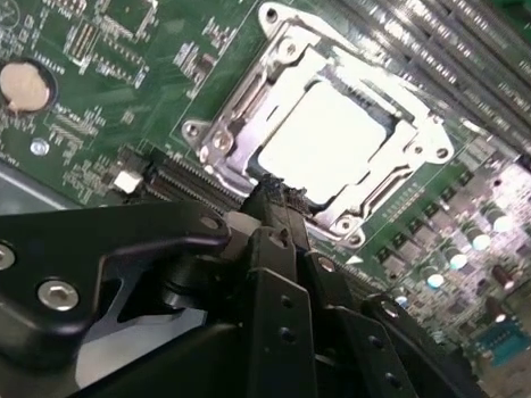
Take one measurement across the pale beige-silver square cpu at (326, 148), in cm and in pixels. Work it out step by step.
True span ≈ 4.1 cm
Edge pixels: (286, 117), (359, 174)
Apparent span = √((359 - 286)² + (174 - 117)²) = 93 px
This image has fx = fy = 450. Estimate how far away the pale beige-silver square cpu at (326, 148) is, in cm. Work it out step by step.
Distance from the camera = focal length × true span / apparent span = 450 × 4.1 / 93 = 19.8 cm
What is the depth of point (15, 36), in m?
0.18
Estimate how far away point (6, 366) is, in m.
0.07
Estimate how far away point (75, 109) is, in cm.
19.1
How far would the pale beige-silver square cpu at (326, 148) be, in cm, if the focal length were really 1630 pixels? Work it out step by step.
Distance from the camera = focal length × true span / apparent span = 1630 × 4.1 / 93 = 71.9 cm
